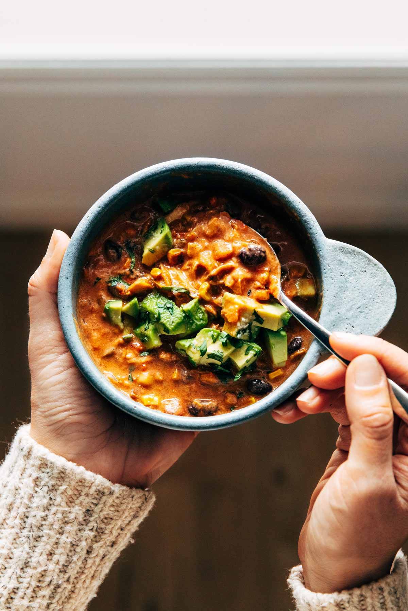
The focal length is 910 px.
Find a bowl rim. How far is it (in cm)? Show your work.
Pixel: (70, 309)
Opposite edges: (140, 419), (228, 161)
Span in pixels = √((228 - 140)² + (419 - 161)²) = 273 px
Actual span ≈ 13.7 cm
Distance = focal length · actual span / span in pixels = 910 · 13.7 / 273 = 45.7 cm
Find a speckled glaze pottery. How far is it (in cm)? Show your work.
Pixel: (329, 260)
Opposite edges: (63, 262), (393, 284)
Span in pixels = √((393 - 63)² + (284 - 262)²) = 331 px
Actual span ≈ 16.7 cm
Distance = focal length · actual span / span in pixels = 910 · 16.7 / 331 = 45.9 cm
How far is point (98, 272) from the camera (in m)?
0.476
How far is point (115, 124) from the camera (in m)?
0.585
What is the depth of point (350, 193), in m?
0.658
